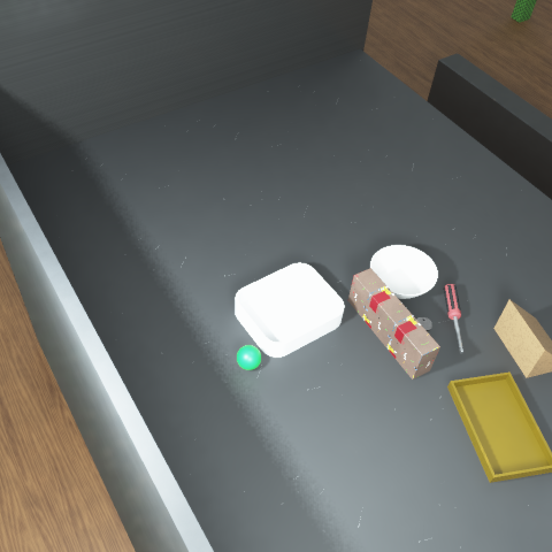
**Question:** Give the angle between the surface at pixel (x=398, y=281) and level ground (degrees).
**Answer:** 0 degrees.

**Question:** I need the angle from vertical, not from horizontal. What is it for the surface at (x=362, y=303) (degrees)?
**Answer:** 0 degrees.

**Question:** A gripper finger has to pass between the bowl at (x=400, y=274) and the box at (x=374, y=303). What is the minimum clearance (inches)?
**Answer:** 0.4 in.

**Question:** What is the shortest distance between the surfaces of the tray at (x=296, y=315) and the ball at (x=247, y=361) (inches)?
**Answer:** 0.6 in.

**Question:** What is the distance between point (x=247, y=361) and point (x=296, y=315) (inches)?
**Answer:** 5.7 in.

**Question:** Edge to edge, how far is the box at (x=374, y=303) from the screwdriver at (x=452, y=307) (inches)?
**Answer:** 2.4 in.

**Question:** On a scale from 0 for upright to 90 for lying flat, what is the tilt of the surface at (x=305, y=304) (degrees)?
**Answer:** 90 degrees.

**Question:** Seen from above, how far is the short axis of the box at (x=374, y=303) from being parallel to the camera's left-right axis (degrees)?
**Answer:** 35 degrees.

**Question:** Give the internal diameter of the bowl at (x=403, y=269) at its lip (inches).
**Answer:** 4.5 in.

